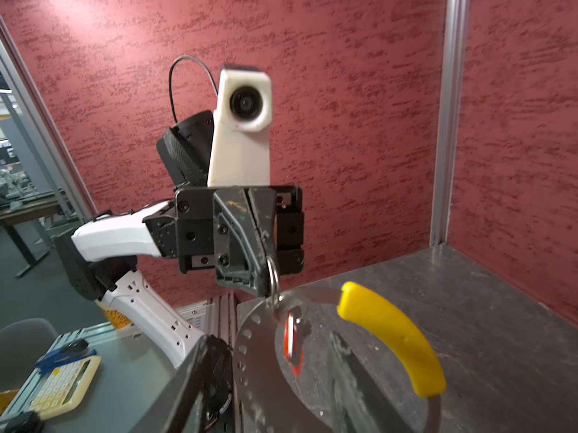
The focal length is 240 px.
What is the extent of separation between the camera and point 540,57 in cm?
52.3

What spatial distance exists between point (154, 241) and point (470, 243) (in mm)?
878

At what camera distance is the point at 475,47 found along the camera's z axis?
63.1 centimetres

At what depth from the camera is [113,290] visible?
0.394 metres

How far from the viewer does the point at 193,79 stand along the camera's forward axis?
554 millimetres

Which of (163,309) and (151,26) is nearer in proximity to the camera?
(163,309)

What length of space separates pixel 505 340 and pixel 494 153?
406 millimetres

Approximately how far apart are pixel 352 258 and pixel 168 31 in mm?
793

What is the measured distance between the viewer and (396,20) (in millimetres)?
619

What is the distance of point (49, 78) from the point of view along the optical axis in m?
0.481

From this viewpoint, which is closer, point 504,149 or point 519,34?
point 519,34

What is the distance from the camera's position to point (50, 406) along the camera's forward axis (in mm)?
517

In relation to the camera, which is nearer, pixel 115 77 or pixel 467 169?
pixel 115 77

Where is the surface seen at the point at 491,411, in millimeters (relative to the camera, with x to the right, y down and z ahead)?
(342, 312, 461)

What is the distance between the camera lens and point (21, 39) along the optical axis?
0.446 meters

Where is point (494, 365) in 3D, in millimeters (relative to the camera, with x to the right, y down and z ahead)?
(395, 272, 524)

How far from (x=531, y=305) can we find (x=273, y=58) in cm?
81.1

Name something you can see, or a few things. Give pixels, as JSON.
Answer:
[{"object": "keyring", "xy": [244, 348]}]
